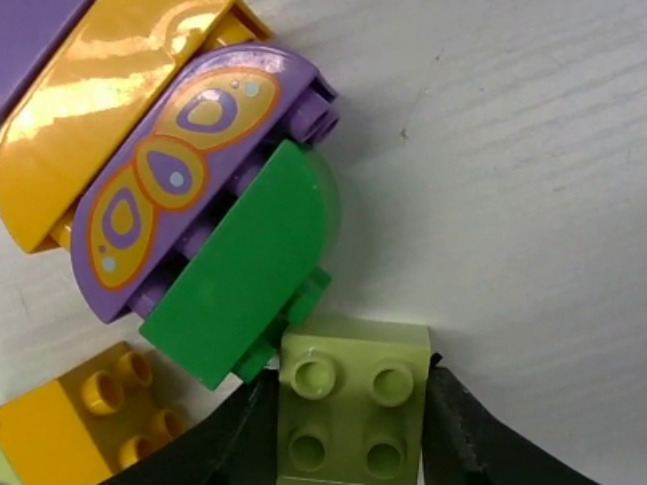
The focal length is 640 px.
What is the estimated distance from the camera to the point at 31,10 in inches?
4.71

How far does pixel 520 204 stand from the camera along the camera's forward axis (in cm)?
14.2

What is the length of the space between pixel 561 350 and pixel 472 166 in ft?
0.156

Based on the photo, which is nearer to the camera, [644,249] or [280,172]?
[280,172]

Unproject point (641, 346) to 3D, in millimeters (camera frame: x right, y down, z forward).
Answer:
(74, 24, 141)

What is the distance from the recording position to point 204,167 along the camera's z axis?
0.387ft

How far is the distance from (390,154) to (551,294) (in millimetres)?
49

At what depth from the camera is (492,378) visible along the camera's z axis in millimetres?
147

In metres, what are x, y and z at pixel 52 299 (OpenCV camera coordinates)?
(-0.067, 0.014, 0.159)

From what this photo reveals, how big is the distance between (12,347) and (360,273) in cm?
9.1

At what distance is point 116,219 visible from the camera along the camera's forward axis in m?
0.121

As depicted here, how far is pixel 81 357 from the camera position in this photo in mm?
159

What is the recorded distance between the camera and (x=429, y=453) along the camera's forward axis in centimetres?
12.1

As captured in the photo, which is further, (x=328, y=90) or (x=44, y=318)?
(x=44, y=318)

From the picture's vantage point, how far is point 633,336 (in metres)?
0.141

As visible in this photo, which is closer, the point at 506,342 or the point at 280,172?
the point at 280,172

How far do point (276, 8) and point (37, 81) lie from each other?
0.175 feet

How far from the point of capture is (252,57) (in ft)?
0.379

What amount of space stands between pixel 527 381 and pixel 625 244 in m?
0.038

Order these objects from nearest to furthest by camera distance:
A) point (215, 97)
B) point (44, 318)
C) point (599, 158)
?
point (215, 97), point (599, 158), point (44, 318)

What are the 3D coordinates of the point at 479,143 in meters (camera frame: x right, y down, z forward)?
(0.035, -0.022, 0.142)

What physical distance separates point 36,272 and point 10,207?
3.9 centimetres

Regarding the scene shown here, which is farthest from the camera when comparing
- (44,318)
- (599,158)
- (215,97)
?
(44,318)
